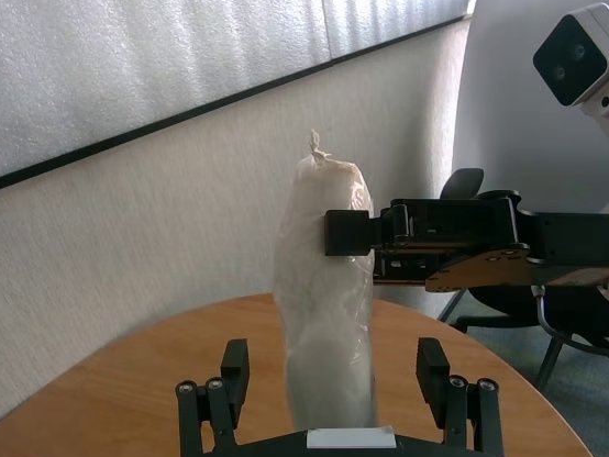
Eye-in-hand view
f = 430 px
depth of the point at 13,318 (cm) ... 47.5
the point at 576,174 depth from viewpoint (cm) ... 113.2
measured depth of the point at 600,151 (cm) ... 108.1
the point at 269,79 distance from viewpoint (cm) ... 68.2
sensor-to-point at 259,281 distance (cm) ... 78.0
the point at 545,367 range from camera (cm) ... 126.0
